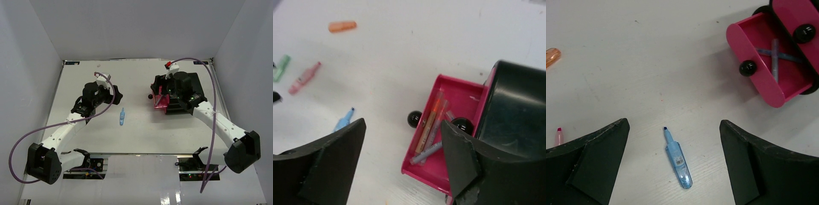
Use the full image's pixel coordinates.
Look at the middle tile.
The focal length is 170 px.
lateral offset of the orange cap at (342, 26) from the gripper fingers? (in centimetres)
left by 19.0 centimetres
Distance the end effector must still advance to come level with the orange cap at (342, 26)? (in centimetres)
39.2 centimetres
